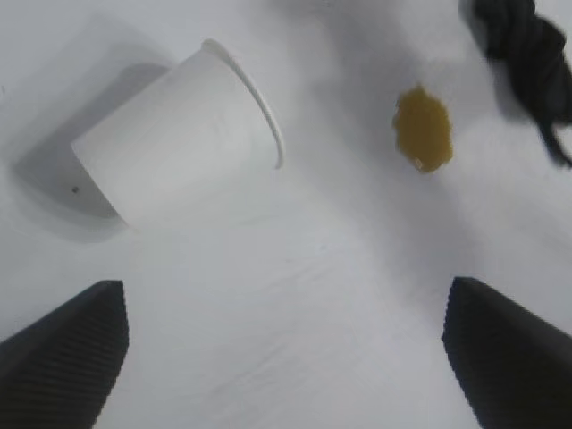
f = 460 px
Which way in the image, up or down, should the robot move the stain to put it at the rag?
up

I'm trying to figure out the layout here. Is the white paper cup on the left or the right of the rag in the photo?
left

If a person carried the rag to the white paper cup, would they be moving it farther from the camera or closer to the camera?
closer

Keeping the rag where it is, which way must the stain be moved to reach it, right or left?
right

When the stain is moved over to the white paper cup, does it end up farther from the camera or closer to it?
closer

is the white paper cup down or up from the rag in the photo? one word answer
down

